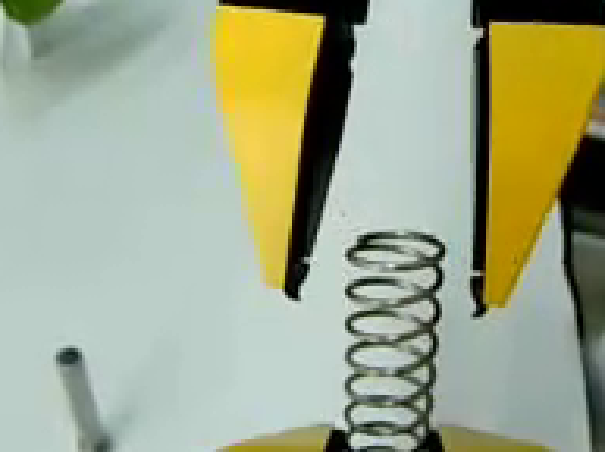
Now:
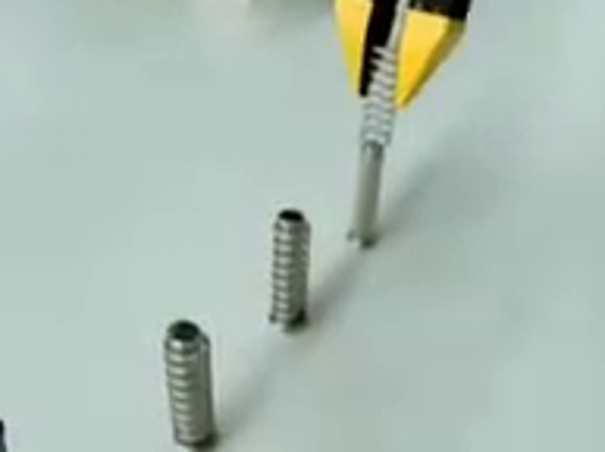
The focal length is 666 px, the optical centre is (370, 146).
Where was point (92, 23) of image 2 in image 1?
out of view
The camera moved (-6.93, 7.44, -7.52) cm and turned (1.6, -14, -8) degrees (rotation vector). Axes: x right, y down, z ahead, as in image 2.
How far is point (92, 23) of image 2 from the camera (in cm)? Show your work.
Same point in image 1: out of view, so can't triangulate
Estimated depth ≈ 62.8 cm
